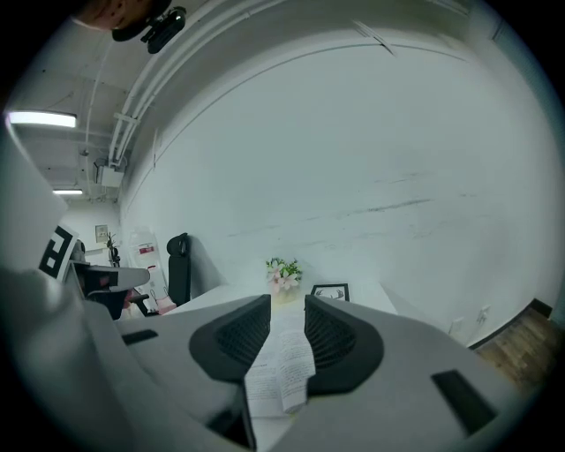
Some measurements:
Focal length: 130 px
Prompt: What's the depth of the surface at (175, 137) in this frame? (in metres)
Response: 1.015 m

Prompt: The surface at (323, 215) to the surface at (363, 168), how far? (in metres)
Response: 0.266 m

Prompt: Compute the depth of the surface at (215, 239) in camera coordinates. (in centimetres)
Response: 80.6 cm

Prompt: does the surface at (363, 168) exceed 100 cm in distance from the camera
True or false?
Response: false

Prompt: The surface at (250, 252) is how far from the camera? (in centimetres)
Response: 70.7 cm

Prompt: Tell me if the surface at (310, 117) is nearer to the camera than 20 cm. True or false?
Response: false

